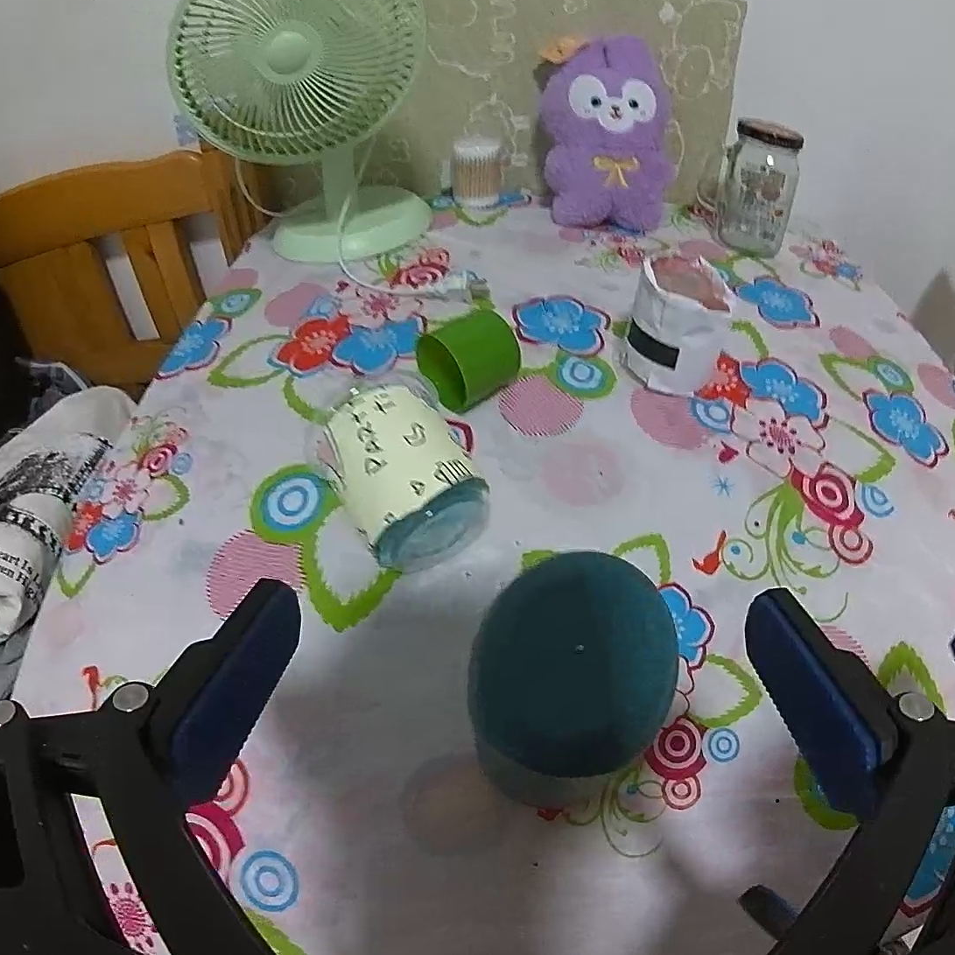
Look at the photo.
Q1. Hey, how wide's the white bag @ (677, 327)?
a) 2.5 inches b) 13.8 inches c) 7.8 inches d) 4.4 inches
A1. a)

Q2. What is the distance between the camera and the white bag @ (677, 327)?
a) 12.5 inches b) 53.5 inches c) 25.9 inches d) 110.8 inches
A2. a)

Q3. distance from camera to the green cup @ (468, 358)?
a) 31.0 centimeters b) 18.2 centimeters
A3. a)

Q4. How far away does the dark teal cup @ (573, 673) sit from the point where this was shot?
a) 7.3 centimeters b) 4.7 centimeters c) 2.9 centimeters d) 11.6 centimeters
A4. d)

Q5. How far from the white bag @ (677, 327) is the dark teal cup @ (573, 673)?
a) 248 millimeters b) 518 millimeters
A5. a)

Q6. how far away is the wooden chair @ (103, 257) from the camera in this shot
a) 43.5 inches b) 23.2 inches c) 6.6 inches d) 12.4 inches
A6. b)

